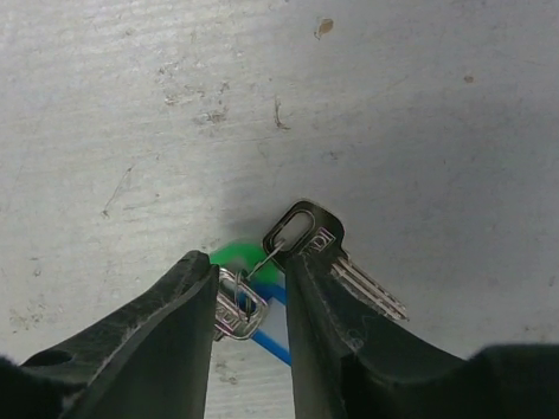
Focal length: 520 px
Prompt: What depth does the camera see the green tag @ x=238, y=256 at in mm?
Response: The camera sees the green tag @ x=238, y=256 at a depth of 169 mm.

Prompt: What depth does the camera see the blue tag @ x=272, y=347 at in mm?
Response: The camera sees the blue tag @ x=272, y=347 at a depth of 181 mm.

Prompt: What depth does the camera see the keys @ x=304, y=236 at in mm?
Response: The camera sees the keys @ x=304, y=236 at a depth of 165 mm.

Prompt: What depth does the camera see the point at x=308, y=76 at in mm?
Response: The camera sees the point at x=308, y=76 at a depth of 149 mm.

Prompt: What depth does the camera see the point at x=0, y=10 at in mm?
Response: The camera sees the point at x=0, y=10 at a depth of 148 mm.

